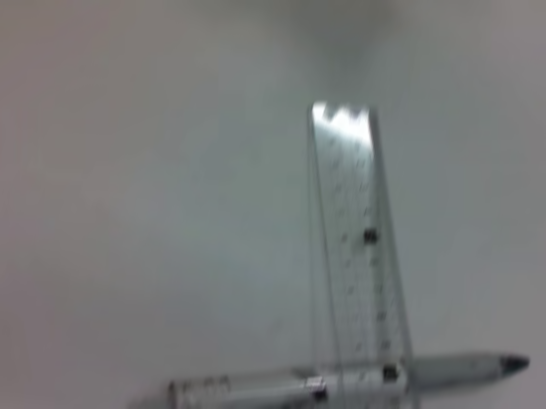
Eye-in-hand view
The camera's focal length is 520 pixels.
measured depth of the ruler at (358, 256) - 8.2 inches
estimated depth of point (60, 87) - 7.6 inches
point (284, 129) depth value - 8.3 inches
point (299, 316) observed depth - 7.8 inches
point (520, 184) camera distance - 9.2 inches
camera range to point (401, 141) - 8.8 inches
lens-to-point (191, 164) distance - 7.8 inches
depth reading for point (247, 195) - 8.0 inches
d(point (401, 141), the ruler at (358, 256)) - 2.1 inches
